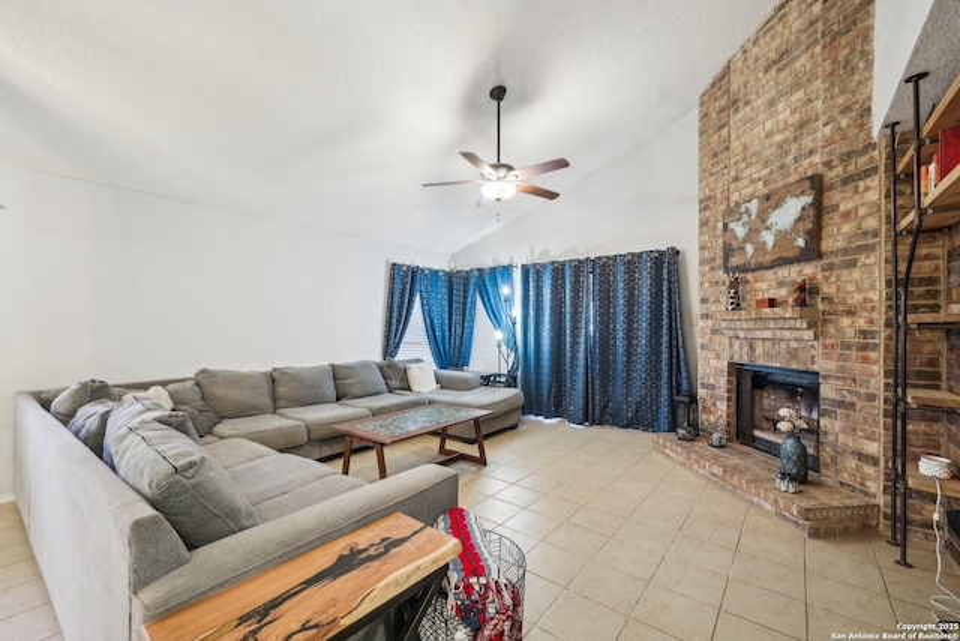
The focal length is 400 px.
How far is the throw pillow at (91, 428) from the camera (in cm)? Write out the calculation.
Endpoints: (115, 401), (98, 457)
Real size ≈ 27.4 cm
Size in pixels = sqrt((115 - 98)^2 + (457 - 401)^2) = 59 px
Distance from the camera = focal length * real size / size in pixels = 400 * 27.4 / 59 = 185.8 cm
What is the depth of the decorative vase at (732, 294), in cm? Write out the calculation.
Endpoints: (733, 274), (733, 311)
Real size ≈ 32.3 cm
Size in pixels = 311 - 274 = 37 px
Distance from the camera = focal length * real size / size in pixels = 400 * 32.3 / 37 = 349.2 cm
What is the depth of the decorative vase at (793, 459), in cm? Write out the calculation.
Endpoints: (794, 434), (793, 481)
Real size ≈ 31.6 cm
Size in pixels = sqrt((794 - 793)^2 + (481 - 434)^2) = 47 px
Distance from the camera = focal length * real size / size in pixels = 400 * 31.6 / 47 = 268.9 cm
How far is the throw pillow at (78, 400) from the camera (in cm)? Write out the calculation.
Endpoints: (50, 414), (109, 384)
Real size ≈ 39.1 cm
Size in pixels = sqrt((109 - 50)^2 + (414 - 384)^2) = 66 px
Distance from the camera = focal length * real size / size in pixels = 400 * 39.1 / 66 = 237.0 cm
